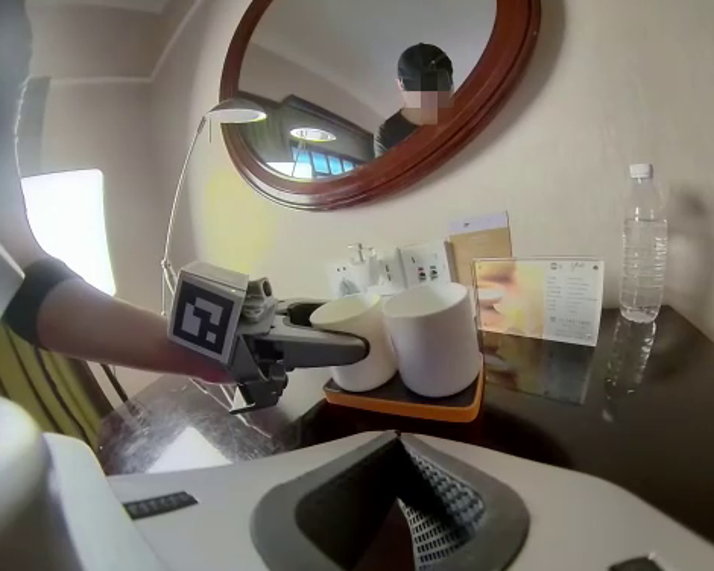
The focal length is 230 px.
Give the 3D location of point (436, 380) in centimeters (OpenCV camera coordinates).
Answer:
(6.8, 8.3, 17.9)

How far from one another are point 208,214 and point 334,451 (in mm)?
926

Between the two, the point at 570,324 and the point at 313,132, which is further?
the point at 313,132

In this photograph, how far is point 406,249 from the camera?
416mm

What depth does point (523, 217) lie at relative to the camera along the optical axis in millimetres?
294

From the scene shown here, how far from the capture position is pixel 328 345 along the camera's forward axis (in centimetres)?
19.8

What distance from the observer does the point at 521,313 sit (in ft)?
0.842

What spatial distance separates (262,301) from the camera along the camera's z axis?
22.9 cm

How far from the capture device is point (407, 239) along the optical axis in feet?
1.353

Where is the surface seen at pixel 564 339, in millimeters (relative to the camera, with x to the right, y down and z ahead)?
(262, 64, 213)

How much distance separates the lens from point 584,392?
137mm

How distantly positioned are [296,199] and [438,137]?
312 millimetres

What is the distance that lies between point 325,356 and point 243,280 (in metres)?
0.104

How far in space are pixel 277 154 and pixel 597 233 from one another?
65.7 cm

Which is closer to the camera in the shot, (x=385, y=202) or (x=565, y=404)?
(x=565, y=404)

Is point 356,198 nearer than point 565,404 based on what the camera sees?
No

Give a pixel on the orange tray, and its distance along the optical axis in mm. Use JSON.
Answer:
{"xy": [406, 404], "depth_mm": 196}

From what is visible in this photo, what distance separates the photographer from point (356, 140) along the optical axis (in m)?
0.398
